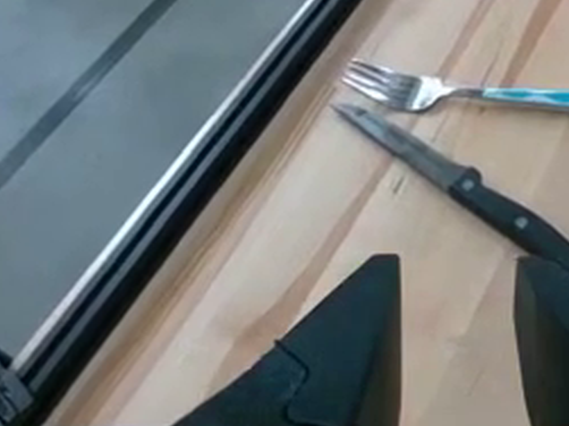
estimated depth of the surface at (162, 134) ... 182.2 centimeters
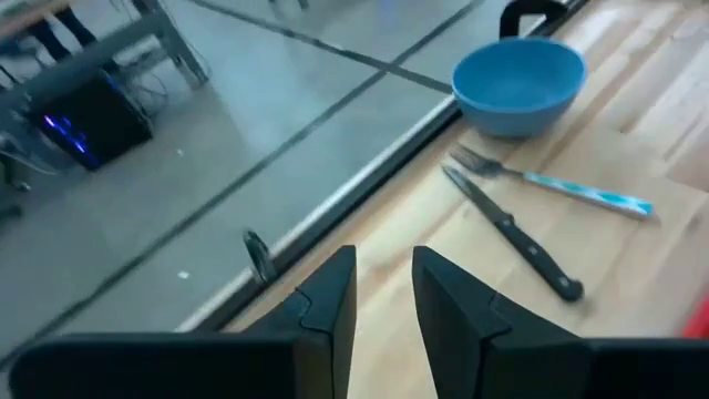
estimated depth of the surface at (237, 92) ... 253.3 centimeters
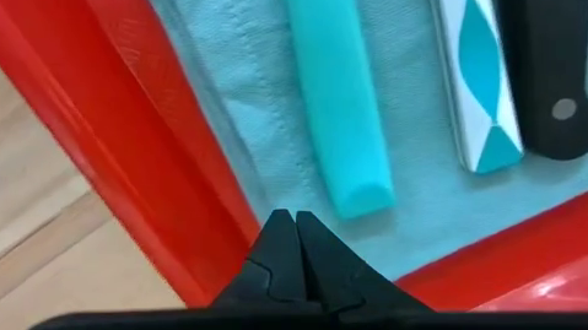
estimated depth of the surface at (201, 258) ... 12.1 centimeters
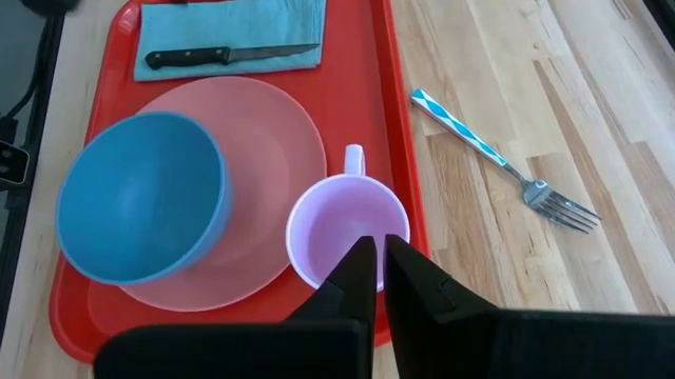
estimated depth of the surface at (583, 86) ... 35.7 centimeters
